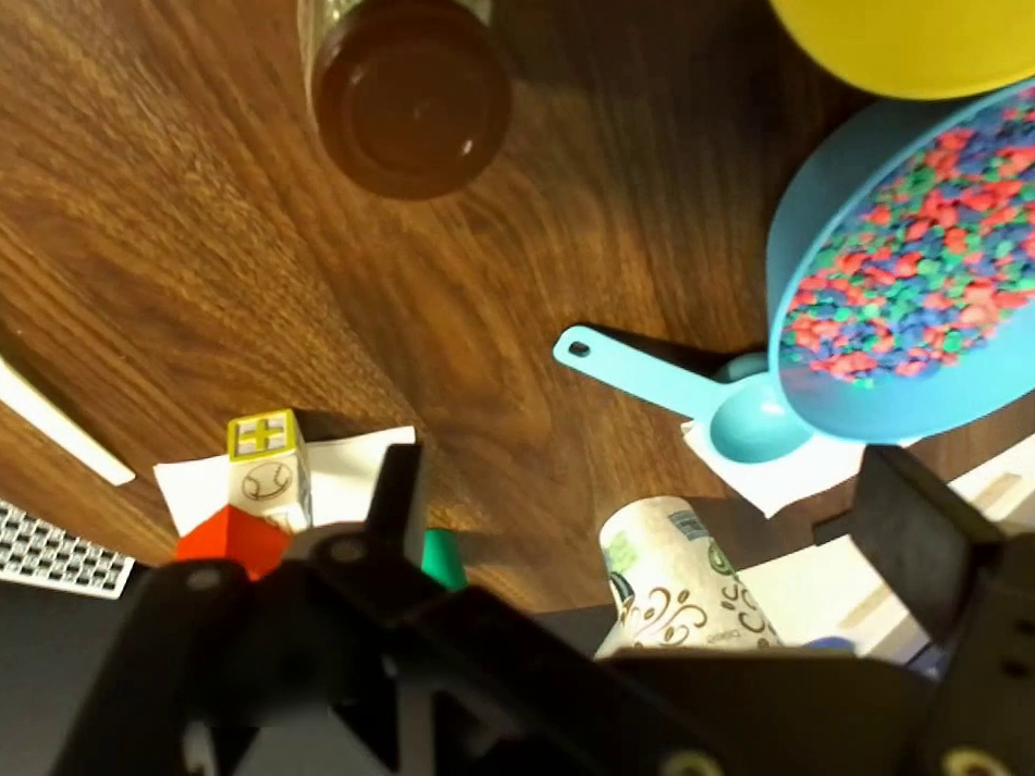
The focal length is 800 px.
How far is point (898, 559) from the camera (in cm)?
14.2
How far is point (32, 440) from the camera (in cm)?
34.9
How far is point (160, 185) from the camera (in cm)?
28.6
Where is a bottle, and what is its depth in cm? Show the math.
Location: (407, 83)
Edges: (307, 95), (510, 95)
Size in pixels = 510 - 307 = 203 px
Physical size ~ 4.4 cm
Distance from the camera = focal length * physical size / size in pixels = 800 * 4.4 / 203 = 17.3 cm
